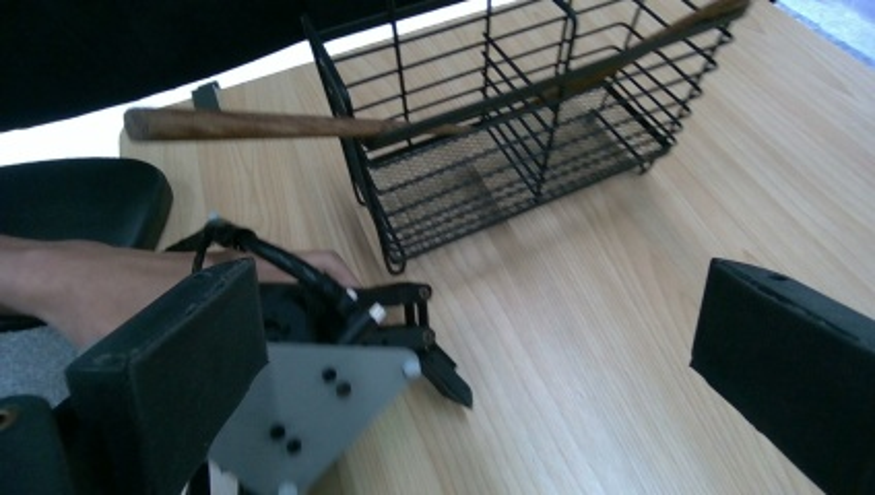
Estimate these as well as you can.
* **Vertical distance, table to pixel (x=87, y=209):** 2.9 centimetres
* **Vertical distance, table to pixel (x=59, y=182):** 3.0 centimetres
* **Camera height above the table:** 25.8 centimetres
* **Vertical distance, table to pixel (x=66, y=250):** 8.6 centimetres
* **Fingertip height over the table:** 15.9 centimetres
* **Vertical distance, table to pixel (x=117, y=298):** 8.4 centimetres
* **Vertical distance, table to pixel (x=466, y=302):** 0.0 centimetres
